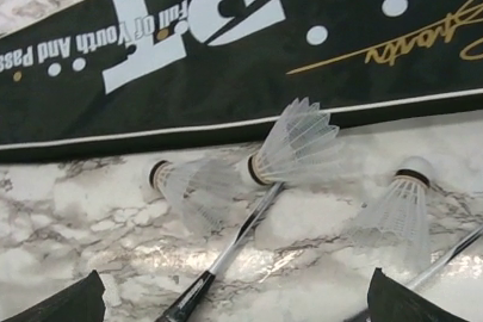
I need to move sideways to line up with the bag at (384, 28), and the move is 109 mm to the right.
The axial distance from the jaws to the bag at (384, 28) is 264 mm.
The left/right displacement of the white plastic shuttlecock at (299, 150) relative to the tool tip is 40 mm to the right.
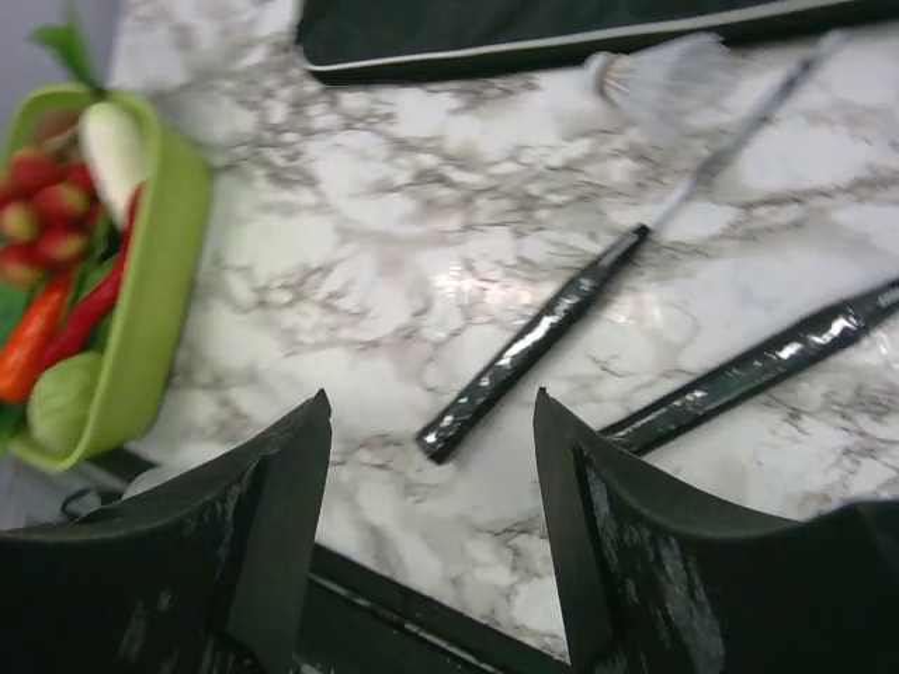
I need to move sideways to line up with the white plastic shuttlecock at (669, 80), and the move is 146 mm to the right.
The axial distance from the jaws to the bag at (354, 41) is 391 mm.
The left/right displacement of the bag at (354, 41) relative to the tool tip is 71 mm to the left.
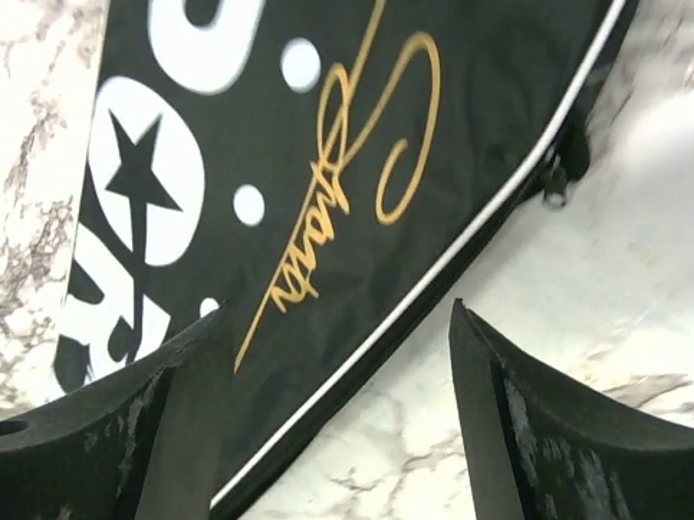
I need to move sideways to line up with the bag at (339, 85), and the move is 3 mm to the left.
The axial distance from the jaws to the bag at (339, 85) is 115 mm.
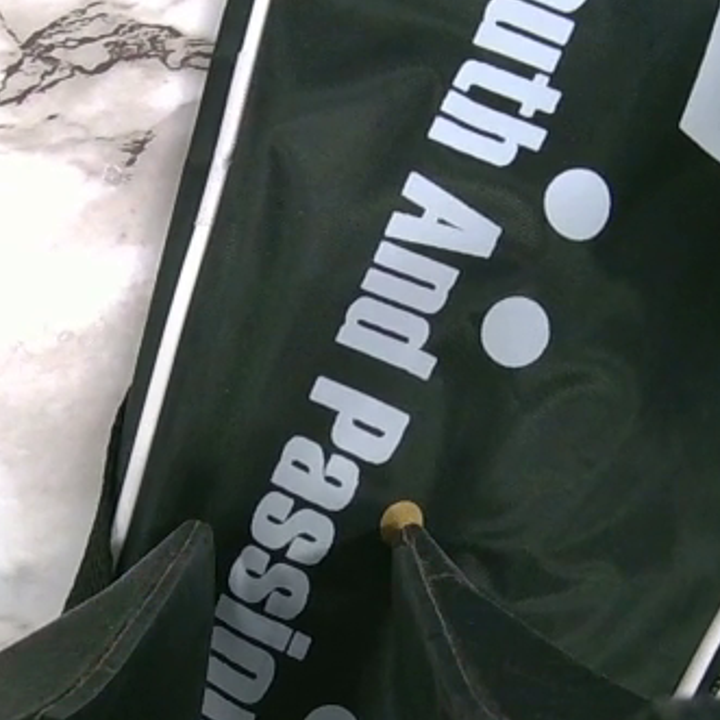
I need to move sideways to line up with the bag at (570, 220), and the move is 49 mm to the right.
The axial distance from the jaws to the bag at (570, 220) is 49 mm.
